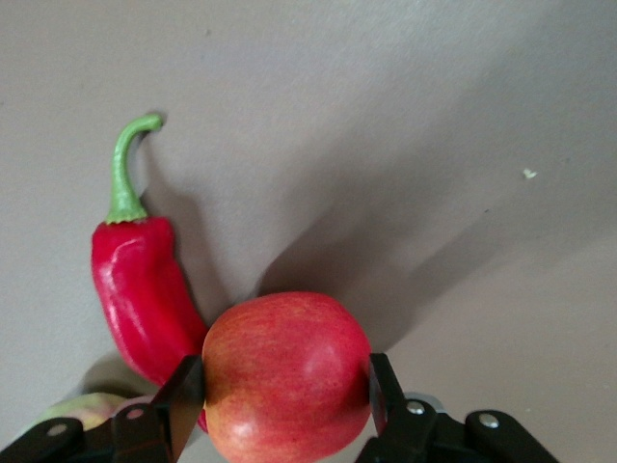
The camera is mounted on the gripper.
- For the log: distance between the chili pepper @ <140, 289> and the red apple @ <286, 373>?
A. 5.3 inches B. 17.0 inches C. 9.5 inches D. 3.0 inches
- D.
- So how far away from us is the chili pepper @ <140, 289> in this picture?
A. 9.9 inches B. 6.4 inches C. 15.2 inches D. 4.2 inches
- B.
- Need the farther of point <211, 234> and the red apple @ <286, 373> from the camera.
A. the red apple @ <286, 373> B. point <211, 234>
- B.
- Report the depth value at point <158, 46>.
A. 6.5 inches B. 3.2 inches
- A.
- Of point <155, 397> and point <105, 265>, which one is farther from the camera?
A. point <155, 397> B. point <105, 265>
- B.
- Tell me the distance from the camera to point <309, 269>.
A. 4.2 inches B. 7.6 inches
- B.
- What is the true 3D distance from point <211, 234> to point <413, 345>?
A. 2.2 inches B. 4.8 inches C. 0.5 inches D. 1.0 inches
- B.
- How far does point <157, 259> lie from the point of view of this shot?
A. 28.7 inches B. 13.8 inches C. 6.7 inches
- C.
